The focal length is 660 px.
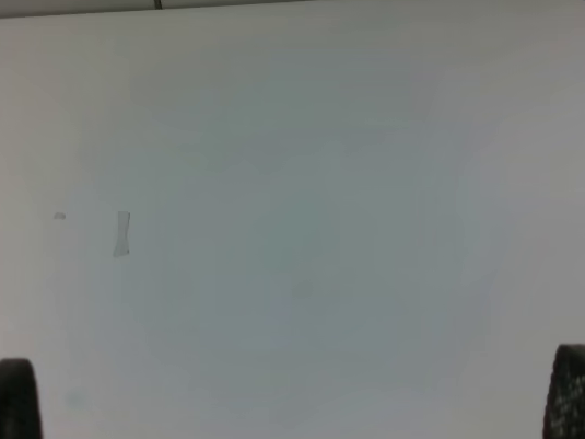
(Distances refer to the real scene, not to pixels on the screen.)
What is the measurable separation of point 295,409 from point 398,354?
76 millimetres

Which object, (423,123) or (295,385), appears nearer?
(295,385)

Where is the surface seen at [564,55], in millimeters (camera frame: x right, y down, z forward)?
(251, -151, 632)

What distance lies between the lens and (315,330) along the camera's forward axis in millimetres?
434

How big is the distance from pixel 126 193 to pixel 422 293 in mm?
234

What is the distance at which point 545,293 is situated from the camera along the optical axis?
0.46 m

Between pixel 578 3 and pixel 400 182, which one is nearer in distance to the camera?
pixel 400 182

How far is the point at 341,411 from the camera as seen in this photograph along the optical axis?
398mm

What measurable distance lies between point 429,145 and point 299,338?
212 millimetres

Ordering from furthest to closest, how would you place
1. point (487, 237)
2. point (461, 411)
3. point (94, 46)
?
point (94, 46)
point (487, 237)
point (461, 411)

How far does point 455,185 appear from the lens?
52.0cm

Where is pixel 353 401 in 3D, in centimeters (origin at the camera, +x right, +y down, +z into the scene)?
(3.7, 10.9, 40.2)

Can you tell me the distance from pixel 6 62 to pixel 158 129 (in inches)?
6.98

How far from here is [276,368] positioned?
0.42m

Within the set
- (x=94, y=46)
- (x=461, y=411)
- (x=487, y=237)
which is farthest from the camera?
(x=94, y=46)

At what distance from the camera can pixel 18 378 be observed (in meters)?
0.10

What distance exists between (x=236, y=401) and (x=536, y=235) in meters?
0.25

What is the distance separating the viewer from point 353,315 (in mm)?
441

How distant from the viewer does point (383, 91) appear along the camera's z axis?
59.4cm

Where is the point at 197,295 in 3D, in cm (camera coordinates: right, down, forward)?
(-6.5, 5.1, 45.0)

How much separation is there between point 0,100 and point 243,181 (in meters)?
0.24

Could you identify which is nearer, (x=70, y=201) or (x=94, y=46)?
(x=70, y=201)

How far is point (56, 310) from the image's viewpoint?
0.44 meters
